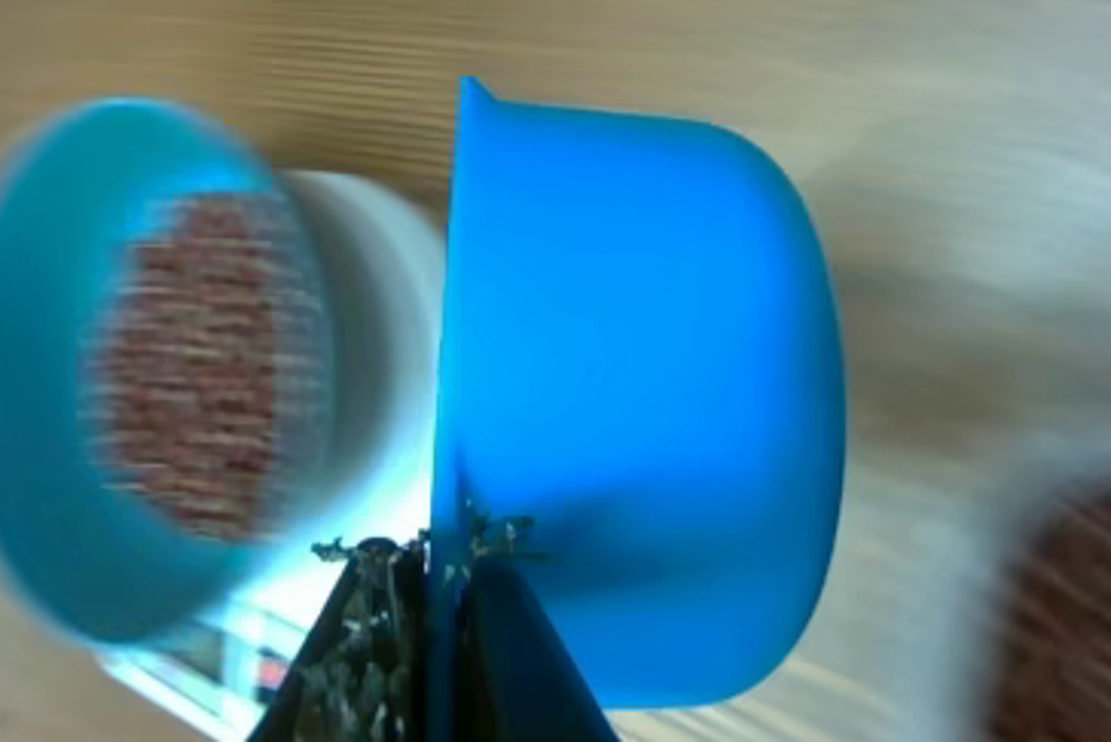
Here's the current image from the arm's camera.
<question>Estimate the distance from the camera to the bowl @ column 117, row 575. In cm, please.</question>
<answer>33.3 cm</answer>
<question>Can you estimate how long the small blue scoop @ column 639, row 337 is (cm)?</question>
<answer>6.9 cm</answer>
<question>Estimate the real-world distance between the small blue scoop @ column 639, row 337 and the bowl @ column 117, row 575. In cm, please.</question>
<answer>28.6 cm</answer>
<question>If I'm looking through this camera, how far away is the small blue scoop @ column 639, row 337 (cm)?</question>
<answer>10.3 cm</answer>
